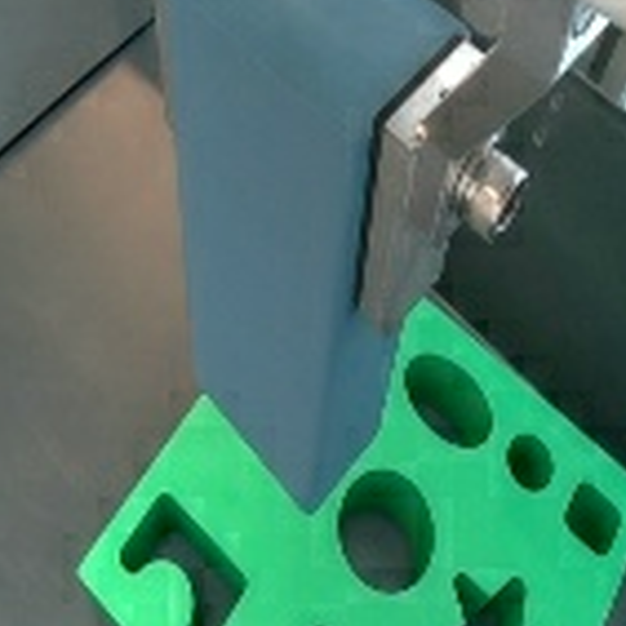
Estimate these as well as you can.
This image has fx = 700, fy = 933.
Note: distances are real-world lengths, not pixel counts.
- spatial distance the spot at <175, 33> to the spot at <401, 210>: 5.4 cm
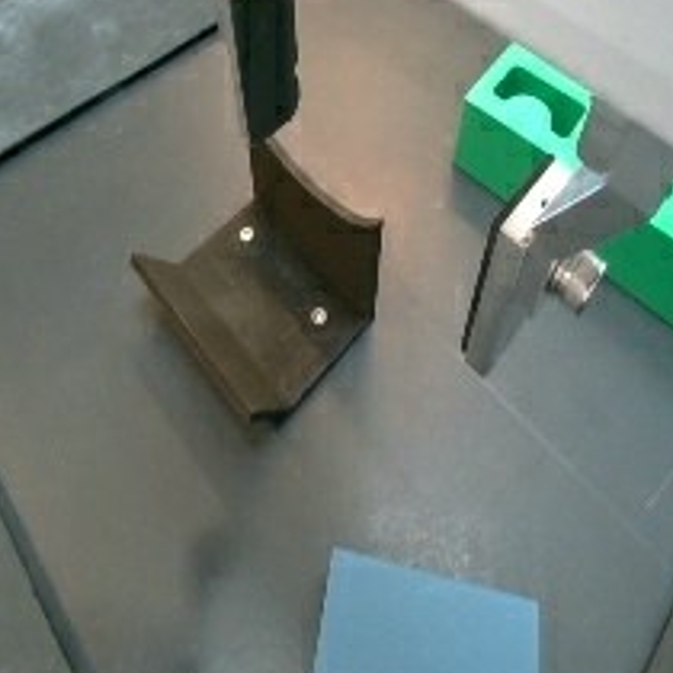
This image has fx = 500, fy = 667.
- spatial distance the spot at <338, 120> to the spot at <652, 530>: 32.2 cm
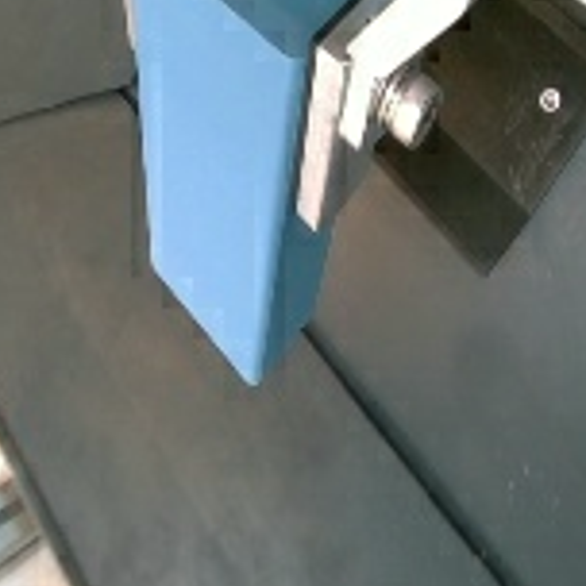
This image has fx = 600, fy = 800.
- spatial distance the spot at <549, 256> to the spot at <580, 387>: 5.9 cm
